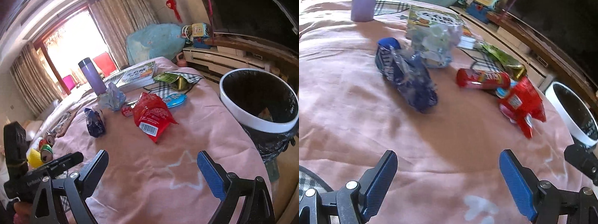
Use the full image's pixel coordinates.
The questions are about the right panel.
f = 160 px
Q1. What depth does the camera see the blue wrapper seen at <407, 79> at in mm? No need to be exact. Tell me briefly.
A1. I'd estimate 214 millimetres.

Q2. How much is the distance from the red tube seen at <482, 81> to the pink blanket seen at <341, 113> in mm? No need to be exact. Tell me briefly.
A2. approx 239 millimetres

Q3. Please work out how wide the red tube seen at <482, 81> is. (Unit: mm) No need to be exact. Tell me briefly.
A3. About 36 millimetres across.

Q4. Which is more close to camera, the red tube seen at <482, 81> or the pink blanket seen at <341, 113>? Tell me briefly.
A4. Closer: the pink blanket

